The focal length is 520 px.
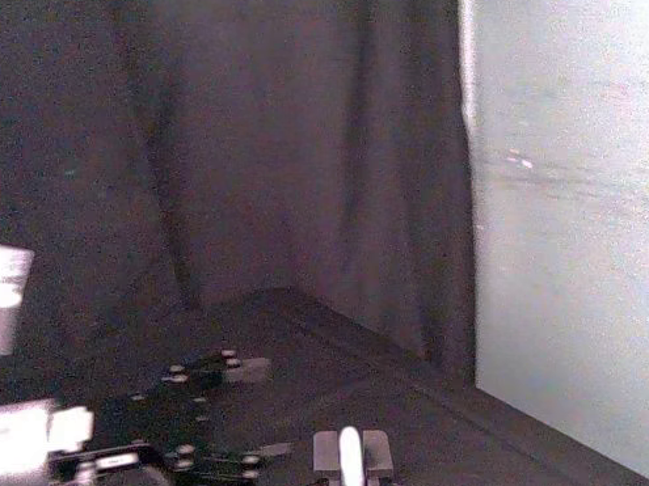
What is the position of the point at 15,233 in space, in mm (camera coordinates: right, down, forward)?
(-420, -12, 690)

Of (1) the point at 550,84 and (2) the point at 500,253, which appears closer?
(1) the point at 550,84

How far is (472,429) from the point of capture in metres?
0.48

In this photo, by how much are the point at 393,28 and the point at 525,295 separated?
473 mm

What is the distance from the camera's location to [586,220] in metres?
0.73

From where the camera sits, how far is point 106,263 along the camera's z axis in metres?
0.76

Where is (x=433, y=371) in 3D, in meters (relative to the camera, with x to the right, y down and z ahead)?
(0.124, 0.146, 0.586)

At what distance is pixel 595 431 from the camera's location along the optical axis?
31.43 inches

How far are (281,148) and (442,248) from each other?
0.32 m

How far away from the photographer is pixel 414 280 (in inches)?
36.18

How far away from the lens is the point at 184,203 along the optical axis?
2.621ft

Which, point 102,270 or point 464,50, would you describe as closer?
point 102,270

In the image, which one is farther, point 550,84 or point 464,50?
point 464,50

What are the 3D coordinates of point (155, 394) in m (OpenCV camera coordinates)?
(-0.122, 0.110, 0.368)

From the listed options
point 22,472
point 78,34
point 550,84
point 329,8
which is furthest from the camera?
point 329,8

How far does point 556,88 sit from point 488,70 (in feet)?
0.39

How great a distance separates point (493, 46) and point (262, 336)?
549mm

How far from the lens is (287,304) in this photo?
822mm

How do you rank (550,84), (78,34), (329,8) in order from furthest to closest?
(329,8), (550,84), (78,34)

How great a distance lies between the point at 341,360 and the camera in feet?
2.08

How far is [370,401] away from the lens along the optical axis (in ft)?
1.79

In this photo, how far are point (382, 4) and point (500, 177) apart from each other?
1.064ft

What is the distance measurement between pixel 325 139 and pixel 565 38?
363 millimetres
